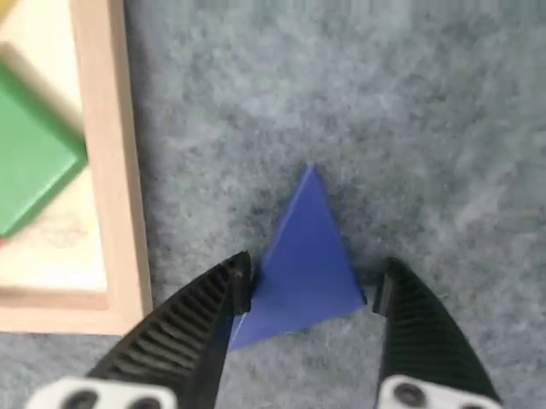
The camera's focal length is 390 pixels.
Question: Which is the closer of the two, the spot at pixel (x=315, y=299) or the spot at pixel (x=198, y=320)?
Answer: Should be the spot at pixel (x=198, y=320).

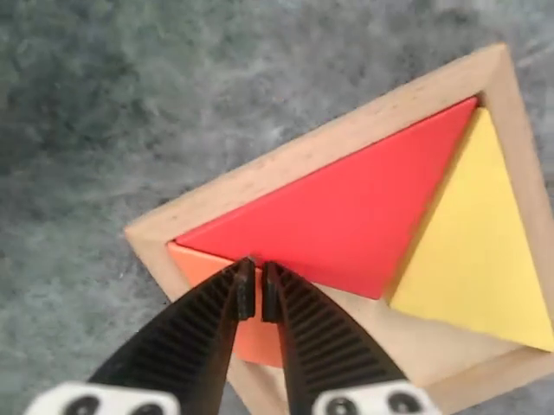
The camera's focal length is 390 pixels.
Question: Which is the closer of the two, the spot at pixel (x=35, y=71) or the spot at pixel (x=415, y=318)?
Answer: Should be the spot at pixel (x=35, y=71).

